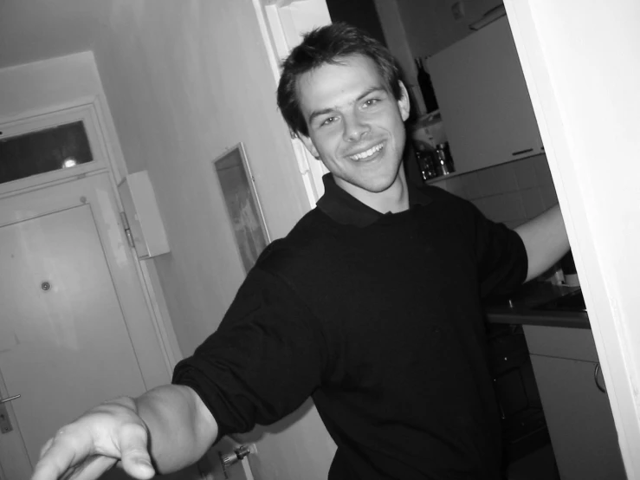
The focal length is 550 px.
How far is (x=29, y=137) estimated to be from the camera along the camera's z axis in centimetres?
318

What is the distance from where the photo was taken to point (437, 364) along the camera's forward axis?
1.02 meters

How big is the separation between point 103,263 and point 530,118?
247 centimetres

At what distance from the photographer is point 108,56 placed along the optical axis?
9.62 feet

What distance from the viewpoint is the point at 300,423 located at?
1748mm

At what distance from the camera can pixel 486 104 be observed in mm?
2727

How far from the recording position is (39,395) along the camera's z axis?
309 cm

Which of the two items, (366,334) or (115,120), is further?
(115,120)

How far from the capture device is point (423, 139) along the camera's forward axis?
3354 millimetres

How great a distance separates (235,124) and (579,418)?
5.43 ft

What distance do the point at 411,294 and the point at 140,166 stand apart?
91.5 inches

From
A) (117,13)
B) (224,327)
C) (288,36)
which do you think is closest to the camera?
(224,327)

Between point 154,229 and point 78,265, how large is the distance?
673mm

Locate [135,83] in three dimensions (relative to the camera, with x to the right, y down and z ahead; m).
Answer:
(-0.89, -0.75, 2.64)

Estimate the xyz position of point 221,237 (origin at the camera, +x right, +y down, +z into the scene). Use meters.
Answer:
(-0.38, -0.01, 2.09)

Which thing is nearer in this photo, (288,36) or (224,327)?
(224,327)

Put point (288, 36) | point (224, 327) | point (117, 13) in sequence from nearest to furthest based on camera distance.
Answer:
point (224, 327), point (288, 36), point (117, 13)

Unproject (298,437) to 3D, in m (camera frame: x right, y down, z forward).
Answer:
(-0.07, 0.64, 1.79)

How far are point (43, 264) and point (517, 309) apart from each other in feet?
8.41

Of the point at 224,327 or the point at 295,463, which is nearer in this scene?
the point at 224,327

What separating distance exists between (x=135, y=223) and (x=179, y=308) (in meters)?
0.52

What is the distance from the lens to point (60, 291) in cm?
317

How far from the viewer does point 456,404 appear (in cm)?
102
